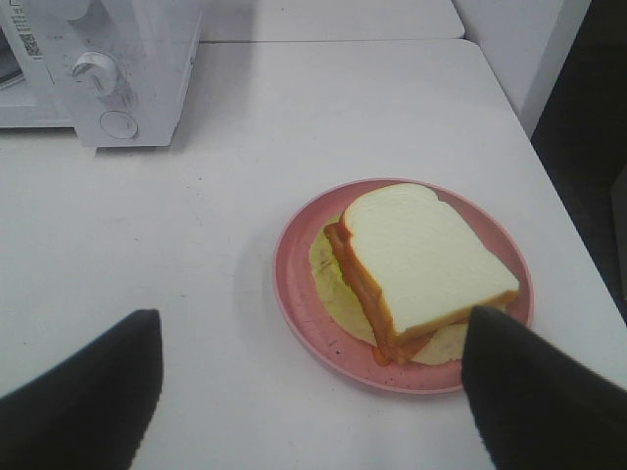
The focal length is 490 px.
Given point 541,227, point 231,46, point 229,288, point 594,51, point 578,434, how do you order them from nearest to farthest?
point 578,434, point 229,288, point 541,227, point 231,46, point 594,51

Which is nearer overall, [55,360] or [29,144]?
[55,360]

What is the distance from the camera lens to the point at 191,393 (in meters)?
0.361

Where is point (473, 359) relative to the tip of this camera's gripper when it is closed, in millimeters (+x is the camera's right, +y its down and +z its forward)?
(37, 3, -5)

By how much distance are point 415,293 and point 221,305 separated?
0.530 feet

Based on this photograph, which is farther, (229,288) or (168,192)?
(168,192)

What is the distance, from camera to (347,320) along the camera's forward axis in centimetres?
38.1

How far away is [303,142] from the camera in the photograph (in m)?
0.558

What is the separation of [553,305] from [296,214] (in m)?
0.231

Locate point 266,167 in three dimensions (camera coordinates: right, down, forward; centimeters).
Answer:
(-5.0, -5.1, 52.8)

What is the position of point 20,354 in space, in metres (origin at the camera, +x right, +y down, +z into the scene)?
(-0.226, 0.108, 0.381)

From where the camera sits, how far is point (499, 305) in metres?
0.373

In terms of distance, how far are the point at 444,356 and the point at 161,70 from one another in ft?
1.235

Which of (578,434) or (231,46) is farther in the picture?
(231,46)

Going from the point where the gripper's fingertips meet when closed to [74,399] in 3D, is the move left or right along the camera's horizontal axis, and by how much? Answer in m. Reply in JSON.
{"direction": "left", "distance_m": 0.038}

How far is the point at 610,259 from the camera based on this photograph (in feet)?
4.436

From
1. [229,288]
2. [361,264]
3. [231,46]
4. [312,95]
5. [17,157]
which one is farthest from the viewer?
[231,46]

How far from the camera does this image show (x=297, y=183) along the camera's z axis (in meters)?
0.511

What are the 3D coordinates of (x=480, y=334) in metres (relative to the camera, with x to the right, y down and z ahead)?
(0.038, 0.027, 0.111)

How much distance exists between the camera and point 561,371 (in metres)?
0.087

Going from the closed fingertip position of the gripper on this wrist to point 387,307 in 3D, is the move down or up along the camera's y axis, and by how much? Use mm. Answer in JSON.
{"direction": "down", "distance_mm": 36}

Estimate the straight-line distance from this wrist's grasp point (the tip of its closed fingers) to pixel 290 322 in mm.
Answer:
253

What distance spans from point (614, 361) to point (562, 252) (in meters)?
0.107

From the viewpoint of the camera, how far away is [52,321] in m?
0.401

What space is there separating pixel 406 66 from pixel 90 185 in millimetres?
426

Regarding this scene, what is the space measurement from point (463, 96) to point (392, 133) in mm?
125

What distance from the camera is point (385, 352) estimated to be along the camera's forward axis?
363 mm
